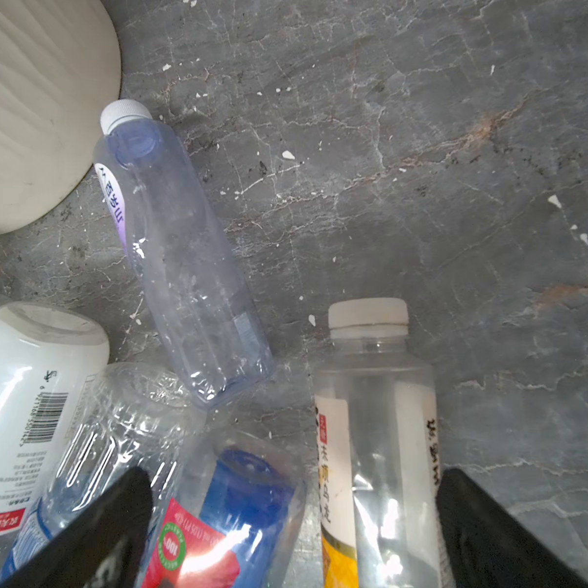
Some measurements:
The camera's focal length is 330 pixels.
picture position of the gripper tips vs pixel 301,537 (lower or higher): Higher.
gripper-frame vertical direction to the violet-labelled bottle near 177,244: Up.
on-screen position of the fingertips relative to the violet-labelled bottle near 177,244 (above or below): Below.
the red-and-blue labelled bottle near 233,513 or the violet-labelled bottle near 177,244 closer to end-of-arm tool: The red-and-blue labelled bottle.
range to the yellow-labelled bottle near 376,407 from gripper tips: 5.8 cm.
